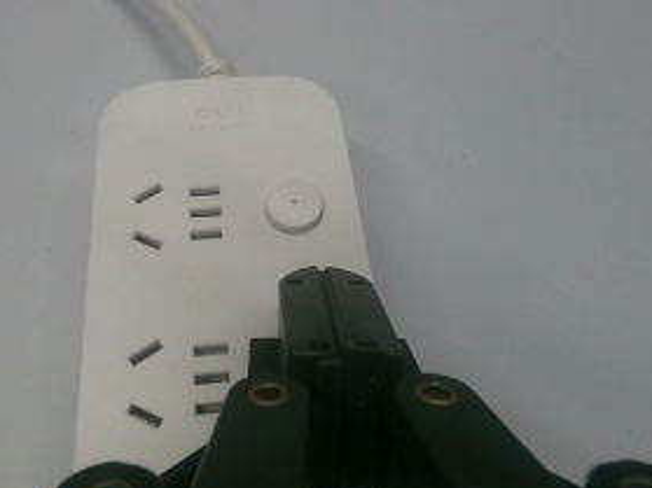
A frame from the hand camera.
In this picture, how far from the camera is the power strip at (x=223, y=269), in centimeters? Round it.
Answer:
12 centimeters
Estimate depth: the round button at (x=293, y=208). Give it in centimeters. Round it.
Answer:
12 centimeters
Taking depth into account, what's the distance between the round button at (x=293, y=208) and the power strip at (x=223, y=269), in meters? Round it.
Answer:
0.02 meters
